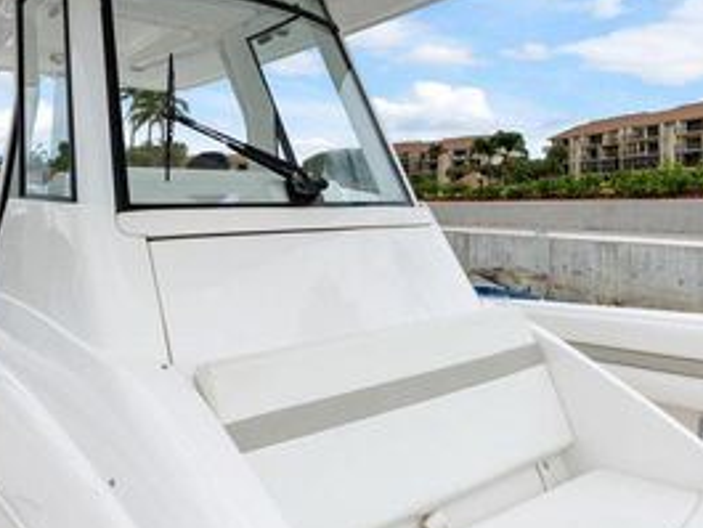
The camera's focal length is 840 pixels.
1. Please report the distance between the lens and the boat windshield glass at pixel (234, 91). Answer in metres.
3.09 meters
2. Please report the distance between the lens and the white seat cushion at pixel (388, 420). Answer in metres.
2.19 meters
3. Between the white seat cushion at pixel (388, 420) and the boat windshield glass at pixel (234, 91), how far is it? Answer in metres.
1.39 meters
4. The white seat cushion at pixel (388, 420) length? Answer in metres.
0.84 meters
